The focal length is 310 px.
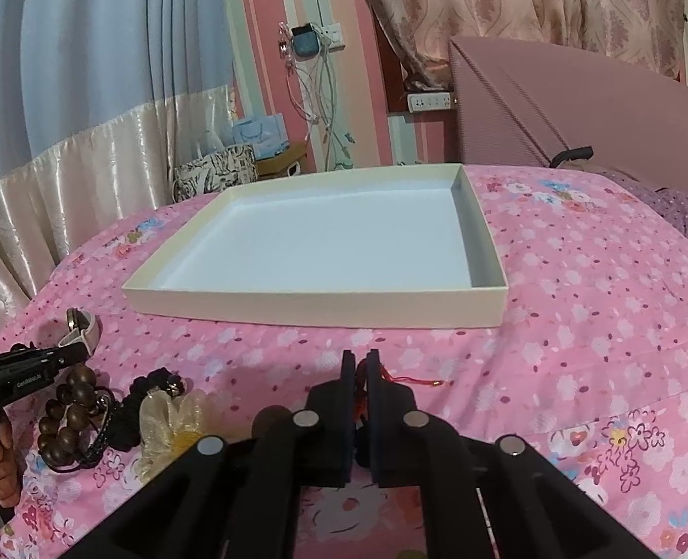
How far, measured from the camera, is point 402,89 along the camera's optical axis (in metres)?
0.896

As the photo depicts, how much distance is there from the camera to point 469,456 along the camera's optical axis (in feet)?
0.203

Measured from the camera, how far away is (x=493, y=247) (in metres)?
0.194

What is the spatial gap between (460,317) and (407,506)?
0.113 meters

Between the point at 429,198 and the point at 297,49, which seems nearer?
the point at 429,198

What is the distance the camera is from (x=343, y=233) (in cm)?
31.7

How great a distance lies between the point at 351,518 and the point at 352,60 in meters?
1.129

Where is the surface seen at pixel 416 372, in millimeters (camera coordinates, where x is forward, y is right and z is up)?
(171, 41, -54)

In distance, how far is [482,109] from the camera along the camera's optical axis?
77.9 centimetres

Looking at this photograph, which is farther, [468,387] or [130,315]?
[130,315]

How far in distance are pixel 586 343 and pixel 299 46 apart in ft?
3.668

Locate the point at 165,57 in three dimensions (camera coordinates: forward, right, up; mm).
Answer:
(559, -479, 577)

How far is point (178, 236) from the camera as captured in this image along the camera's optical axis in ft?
1.093

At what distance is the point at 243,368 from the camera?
0.196m

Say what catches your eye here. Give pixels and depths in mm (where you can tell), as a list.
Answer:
- pale yellow scrunchie (175,420): 128 mm
- dark wooden bead bracelet (71,412)
- round watch (82,326)
- thin red cord bracelet (410,380)
- black scrunchie (147,387)
- pink floral bedspread (584,349): 147 mm

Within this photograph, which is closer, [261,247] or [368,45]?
[261,247]

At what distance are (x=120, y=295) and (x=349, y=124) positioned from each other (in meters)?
0.944

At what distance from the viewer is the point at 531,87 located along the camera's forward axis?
0.707m
